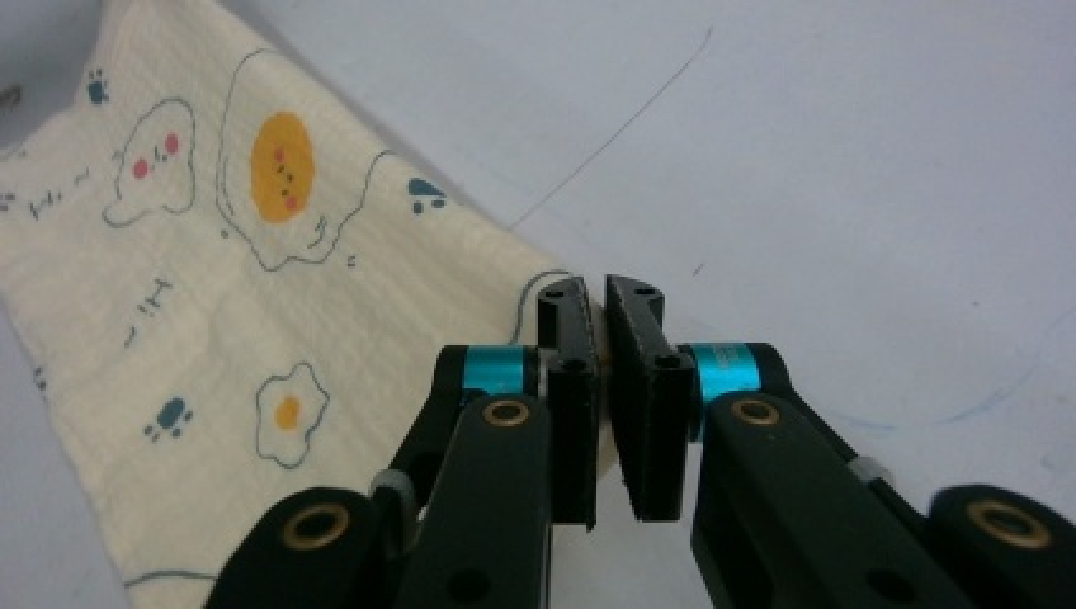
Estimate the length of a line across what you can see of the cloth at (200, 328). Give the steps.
Real size ≈ 14.6 cm
Endpoints: (83, 482), (357, 123)
Size in the image = √((357 - 83)² + (482 - 123)²) = 452 px
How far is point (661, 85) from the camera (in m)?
0.194
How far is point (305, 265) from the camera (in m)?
0.196
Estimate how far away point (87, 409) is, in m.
0.187
